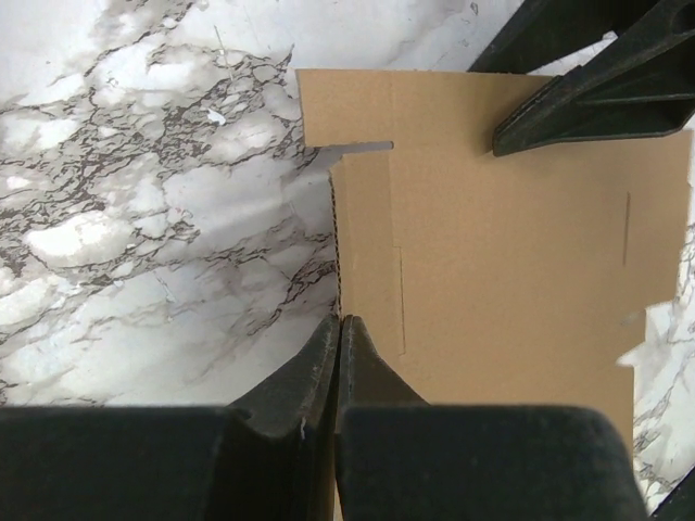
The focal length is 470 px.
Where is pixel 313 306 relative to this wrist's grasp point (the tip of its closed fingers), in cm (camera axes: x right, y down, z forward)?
(-1.7, 0.4, 10.5)

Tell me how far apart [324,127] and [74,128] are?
0.118 m

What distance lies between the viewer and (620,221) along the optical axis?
0.290 m

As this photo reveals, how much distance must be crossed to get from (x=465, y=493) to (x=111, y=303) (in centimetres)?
21.7

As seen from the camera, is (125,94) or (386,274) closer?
(386,274)

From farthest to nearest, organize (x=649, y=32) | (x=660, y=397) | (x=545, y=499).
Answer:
(x=660, y=397)
(x=649, y=32)
(x=545, y=499)

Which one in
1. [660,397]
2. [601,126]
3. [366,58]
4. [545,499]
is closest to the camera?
[545,499]

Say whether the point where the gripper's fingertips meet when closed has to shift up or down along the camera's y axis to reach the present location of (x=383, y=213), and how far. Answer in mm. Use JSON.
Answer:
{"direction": "up", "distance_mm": 39}

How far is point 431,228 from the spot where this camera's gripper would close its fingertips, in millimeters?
76

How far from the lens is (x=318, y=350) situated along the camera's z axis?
11.1 centimetres

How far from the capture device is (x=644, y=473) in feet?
1.216

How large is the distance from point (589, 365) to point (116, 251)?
0.285 metres

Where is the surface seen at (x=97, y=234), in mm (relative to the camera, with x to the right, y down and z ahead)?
(-111, -11, 212)

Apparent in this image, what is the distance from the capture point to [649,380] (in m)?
0.374

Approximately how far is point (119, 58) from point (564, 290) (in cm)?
26.0

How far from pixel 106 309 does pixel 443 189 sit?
15.9 cm

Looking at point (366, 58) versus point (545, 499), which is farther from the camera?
point (366, 58)

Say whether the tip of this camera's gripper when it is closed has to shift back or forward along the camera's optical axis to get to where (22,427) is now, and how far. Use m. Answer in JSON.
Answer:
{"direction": "back", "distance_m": 0.115}

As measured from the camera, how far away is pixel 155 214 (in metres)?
0.222

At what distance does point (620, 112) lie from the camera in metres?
0.200

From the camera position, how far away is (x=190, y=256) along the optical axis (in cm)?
22.9

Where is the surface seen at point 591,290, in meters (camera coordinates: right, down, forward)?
(0.152, 0.019, 0.286)

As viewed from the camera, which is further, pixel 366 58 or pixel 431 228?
pixel 366 58

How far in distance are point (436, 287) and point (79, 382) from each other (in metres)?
0.163

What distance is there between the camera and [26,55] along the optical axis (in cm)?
20.2

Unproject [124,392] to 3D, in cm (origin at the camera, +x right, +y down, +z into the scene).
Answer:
(-10.2, 6.0, 21.7)

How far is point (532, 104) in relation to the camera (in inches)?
7.59
